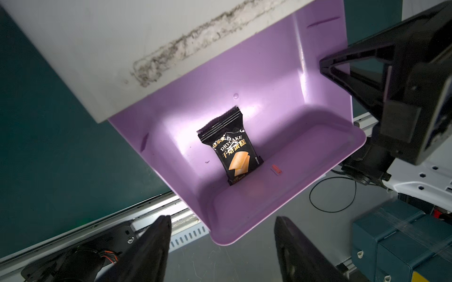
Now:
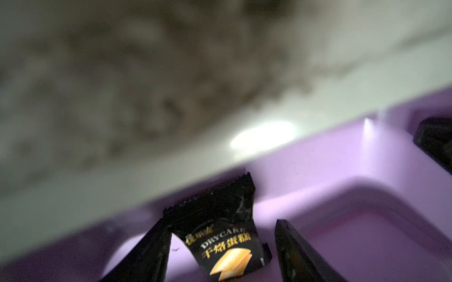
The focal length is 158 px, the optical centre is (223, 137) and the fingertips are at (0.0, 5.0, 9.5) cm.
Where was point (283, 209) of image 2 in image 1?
[262, 134]
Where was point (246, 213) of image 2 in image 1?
[240, 128]
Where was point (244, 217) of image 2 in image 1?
[240, 130]
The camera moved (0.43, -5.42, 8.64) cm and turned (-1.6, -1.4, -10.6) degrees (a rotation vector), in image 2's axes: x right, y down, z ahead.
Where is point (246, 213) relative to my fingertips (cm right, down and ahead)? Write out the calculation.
Match in image 1: (240, 128)
Lens distortion: small
Without the rotation = (240, 128) rotated by (1.6, 1.4, 10.6) degrees = (246, 127)
Shift in y = 127 − 213 = -86 px
Pixels from centre = 127 − 137 = -10 px
Depth = (focal length × move down − pixels from centre × move ahead) / shift = (158 × (-5.42) − (-10) × 8.64) / (-86) = (-856.36 − (-86.4)) / (-86) = -769.96 / (-86) = 9.0 cm
Right of the camera ≈ 1.3 cm
Down from the camera ≈ 4.0 cm
Offset = (right, down, depth) − fingertips = (1.3, 4.0, 9.0) − (0.0, 5.0, 9.5) = (1.3, -1.0, -0.5) cm
Is that point where the fingertips would close? maybe
